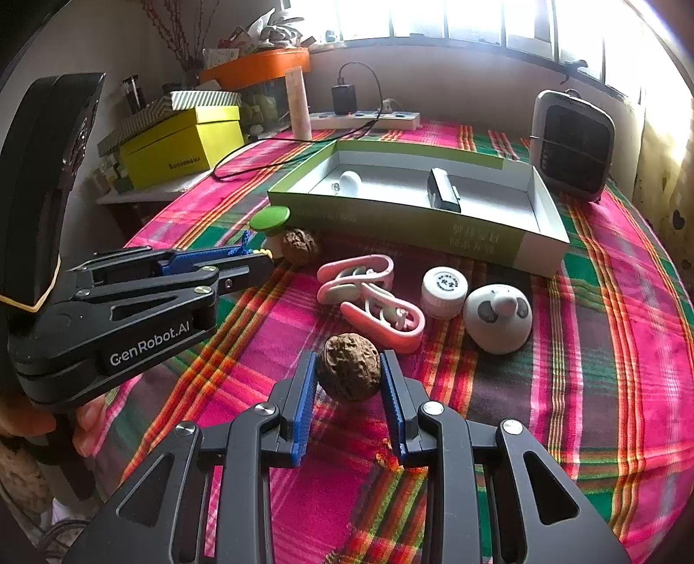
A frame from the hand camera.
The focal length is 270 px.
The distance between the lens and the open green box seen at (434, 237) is 18.0 cm.
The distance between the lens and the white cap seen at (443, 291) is 14.0 cm.
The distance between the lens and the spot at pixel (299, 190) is 25.2 cm.
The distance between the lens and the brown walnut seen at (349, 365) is 10.3 cm.
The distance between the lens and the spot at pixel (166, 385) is 13.7 cm.
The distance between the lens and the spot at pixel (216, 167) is 40.5 cm.
